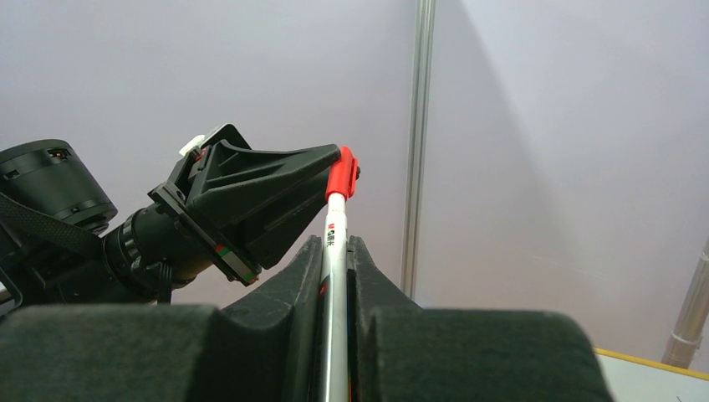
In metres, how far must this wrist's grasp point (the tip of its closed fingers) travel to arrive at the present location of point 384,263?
0.824

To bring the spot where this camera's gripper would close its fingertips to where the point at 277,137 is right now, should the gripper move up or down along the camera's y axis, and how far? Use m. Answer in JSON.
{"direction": "up", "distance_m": 0.147}

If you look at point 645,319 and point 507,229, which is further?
point 507,229

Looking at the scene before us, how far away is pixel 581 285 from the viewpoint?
2.188 feet

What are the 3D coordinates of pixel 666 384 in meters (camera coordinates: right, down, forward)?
(0.331, 0.195, 0.375)

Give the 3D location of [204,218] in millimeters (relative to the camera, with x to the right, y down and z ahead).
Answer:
(-78, 10, 191)

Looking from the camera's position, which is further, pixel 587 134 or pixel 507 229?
pixel 507 229

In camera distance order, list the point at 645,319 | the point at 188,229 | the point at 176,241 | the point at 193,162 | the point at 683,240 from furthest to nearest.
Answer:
1. the point at 645,319
2. the point at 683,240
3. the point at 193,162
4. the point at 176,241
5. the point at 188,229

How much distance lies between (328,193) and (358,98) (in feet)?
2.245

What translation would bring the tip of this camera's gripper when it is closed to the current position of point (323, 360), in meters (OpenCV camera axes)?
(0.000, 0.018, -0.066)

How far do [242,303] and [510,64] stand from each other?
788 mm

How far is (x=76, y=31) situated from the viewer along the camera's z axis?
2.248 ft

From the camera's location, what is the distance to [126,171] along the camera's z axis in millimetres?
727

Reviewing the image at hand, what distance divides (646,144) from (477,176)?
31.0 cm

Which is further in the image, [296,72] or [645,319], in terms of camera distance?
[296,72]

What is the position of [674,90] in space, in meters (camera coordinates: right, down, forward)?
(0.484, -0.162, 0.534)

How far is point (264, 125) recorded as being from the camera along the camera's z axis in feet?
2.439

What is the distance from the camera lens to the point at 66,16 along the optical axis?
0.680m

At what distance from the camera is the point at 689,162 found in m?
0.533

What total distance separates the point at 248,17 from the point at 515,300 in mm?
811

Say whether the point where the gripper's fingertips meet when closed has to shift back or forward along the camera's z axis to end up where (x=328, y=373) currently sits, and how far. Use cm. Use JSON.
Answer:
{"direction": "back", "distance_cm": 7.0}

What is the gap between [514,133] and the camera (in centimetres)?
73.6

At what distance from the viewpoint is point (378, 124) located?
2.819 feet

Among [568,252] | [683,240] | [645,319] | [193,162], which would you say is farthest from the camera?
[568,252]

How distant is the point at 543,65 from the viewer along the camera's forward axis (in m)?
0.674

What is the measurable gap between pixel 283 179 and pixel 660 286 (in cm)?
67.7

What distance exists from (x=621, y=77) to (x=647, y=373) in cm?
44.9
